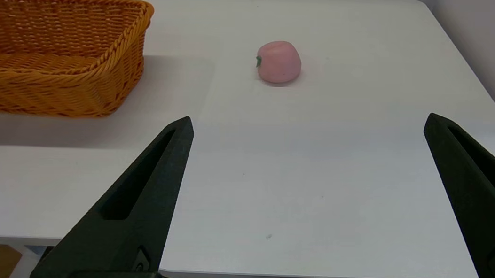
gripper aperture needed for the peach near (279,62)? About 6.1 cm, judging by the image.
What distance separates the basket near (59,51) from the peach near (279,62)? Somewhere around 33.7 cm.
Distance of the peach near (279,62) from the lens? 40.0 cm or so.
